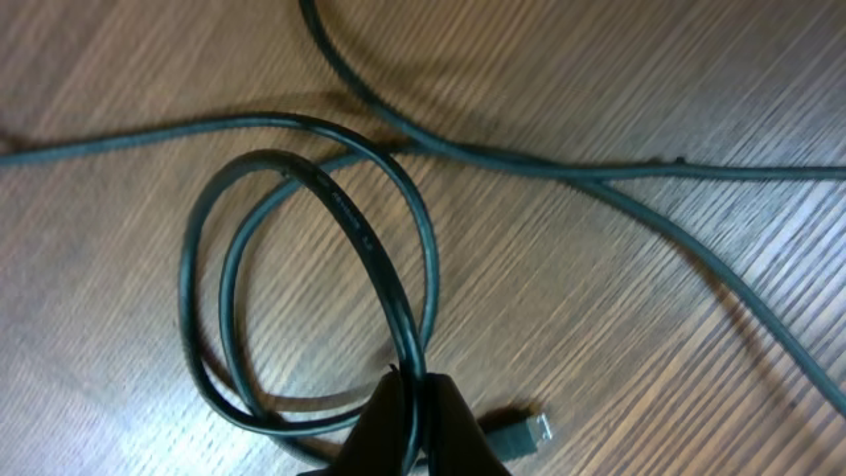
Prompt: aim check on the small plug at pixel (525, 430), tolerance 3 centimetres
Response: no

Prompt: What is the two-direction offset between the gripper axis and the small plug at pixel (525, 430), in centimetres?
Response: right by 4 centimetres and down by 7 centimetres

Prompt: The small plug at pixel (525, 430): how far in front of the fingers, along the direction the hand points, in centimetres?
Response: 5 centimetres

